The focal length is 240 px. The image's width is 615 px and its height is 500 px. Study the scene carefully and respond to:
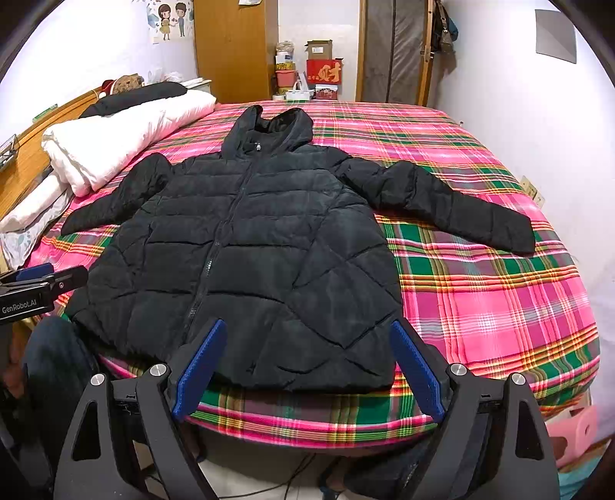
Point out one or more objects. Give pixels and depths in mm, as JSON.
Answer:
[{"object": "bed", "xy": [480, 292], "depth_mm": 286}]

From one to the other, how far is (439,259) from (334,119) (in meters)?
0.784

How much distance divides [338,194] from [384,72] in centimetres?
304.0

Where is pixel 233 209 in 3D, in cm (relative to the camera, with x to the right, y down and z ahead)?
(-12.6, -8.4, 39.1)

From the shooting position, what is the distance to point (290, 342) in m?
0.229

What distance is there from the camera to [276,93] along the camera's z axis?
2.153m

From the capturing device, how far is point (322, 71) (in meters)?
2.031

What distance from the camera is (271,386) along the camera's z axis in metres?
0.205

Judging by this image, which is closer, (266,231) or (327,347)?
(327,347)

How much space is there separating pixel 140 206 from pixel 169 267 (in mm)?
239

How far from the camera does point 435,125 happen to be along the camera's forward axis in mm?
778

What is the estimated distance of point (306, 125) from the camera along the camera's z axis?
0.554 meters

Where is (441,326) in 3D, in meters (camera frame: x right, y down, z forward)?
(0.178, 0.089, 0.263)

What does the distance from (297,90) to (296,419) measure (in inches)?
109.16

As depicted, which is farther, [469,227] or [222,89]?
[222,89]

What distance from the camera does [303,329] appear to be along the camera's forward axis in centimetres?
23.8

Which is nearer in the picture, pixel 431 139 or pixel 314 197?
pixel 314 197

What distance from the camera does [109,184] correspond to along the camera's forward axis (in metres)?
0.594
